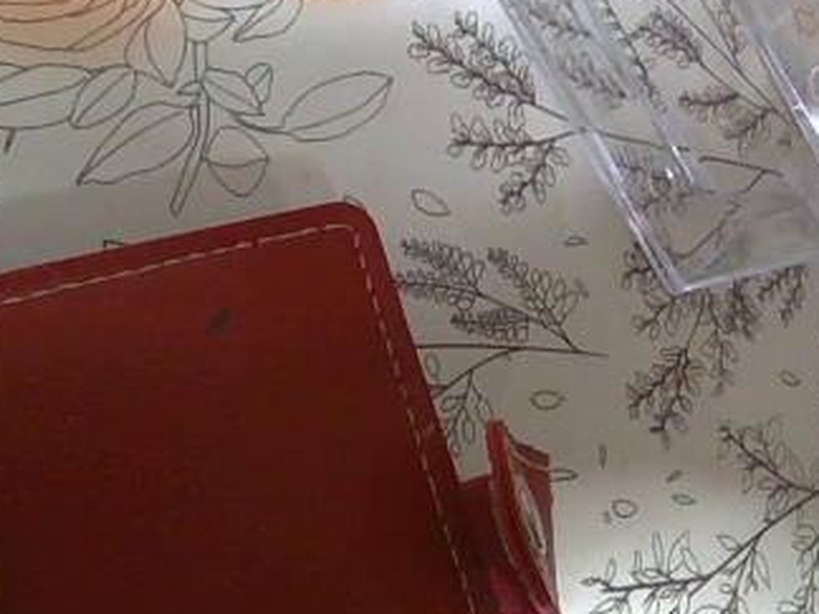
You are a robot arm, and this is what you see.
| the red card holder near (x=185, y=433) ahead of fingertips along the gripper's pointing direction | 0.6 in |
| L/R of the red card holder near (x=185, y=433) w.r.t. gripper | left |
